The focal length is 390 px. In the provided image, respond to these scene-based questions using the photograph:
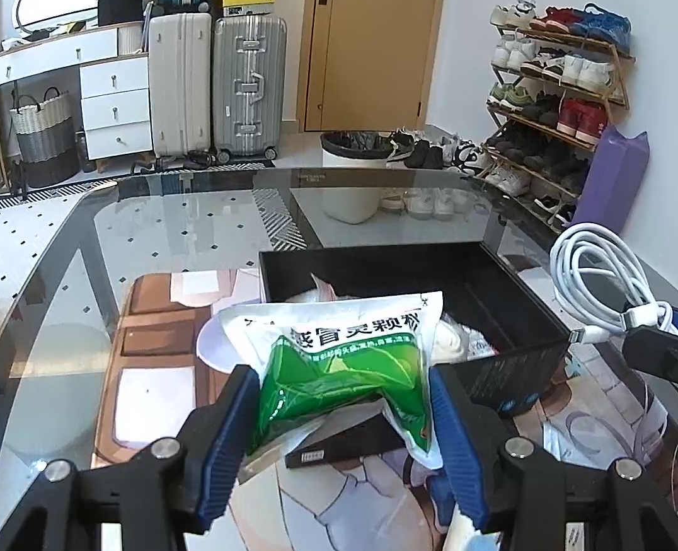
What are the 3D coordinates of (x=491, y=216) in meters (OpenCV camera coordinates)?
(0.224, -0.087, 0.537)

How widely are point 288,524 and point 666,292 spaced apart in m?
1.615

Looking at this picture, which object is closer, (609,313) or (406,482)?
(609,313)

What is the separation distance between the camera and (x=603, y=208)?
1203mm

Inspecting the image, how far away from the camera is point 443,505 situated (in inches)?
7.36

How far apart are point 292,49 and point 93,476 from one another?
2403mm

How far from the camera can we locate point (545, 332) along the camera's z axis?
22.2cm

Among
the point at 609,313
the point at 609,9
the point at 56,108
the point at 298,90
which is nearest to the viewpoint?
the point at 609,313

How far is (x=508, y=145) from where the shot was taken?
5.417ft

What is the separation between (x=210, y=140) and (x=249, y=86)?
337 mm

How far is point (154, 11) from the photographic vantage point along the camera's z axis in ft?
4.287

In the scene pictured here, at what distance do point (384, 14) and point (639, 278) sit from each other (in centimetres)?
251.4

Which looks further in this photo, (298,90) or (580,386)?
(298,90)

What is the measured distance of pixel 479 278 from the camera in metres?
0.293

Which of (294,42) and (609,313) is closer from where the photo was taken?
(609,313)

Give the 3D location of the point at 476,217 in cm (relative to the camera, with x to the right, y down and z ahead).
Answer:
(19.6, -8.2, 52.6)

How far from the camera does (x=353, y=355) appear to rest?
120mm

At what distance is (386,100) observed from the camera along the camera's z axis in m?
2.422

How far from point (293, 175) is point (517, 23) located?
1.486 meters

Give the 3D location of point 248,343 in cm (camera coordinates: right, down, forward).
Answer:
(-3.0, 2.3, 12.6)

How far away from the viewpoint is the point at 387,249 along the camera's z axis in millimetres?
271

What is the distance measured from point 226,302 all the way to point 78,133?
6.234ft

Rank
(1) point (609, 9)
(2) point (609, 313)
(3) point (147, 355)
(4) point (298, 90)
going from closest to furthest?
(2) point (609, 313) → (3) point (147, 355) → (1) point (609, 9) → (4) point (298, 90)
